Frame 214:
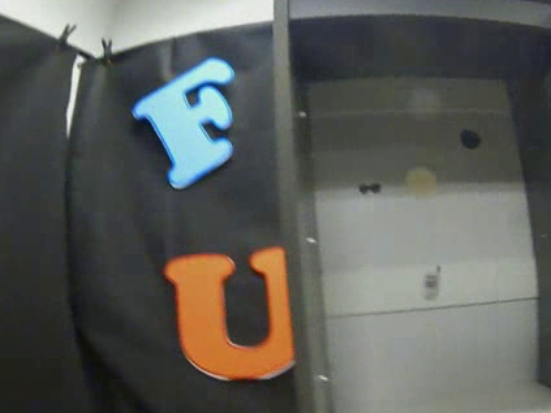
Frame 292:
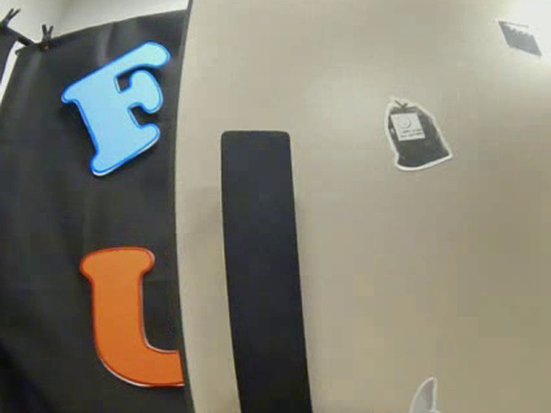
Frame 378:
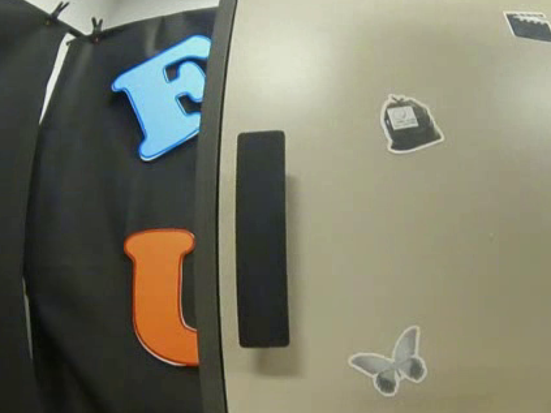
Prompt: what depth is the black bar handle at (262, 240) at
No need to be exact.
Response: 9in.

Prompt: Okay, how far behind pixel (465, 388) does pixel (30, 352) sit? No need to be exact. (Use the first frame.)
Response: 7in.

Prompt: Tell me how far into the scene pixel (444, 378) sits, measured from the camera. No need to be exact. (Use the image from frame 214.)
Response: 21in.

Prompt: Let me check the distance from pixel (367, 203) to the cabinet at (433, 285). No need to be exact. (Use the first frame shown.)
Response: 7in.

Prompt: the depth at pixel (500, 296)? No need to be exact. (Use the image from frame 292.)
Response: 8in.

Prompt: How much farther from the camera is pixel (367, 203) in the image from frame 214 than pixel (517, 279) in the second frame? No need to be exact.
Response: 15in.

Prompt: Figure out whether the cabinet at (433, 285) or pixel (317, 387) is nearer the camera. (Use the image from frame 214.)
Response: Pixel (317, 387).

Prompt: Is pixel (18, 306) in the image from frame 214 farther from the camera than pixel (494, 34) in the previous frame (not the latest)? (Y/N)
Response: Y.

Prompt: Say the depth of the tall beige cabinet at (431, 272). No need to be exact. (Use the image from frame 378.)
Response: 9in.

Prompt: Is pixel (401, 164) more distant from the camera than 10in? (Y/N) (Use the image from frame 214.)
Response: Y.

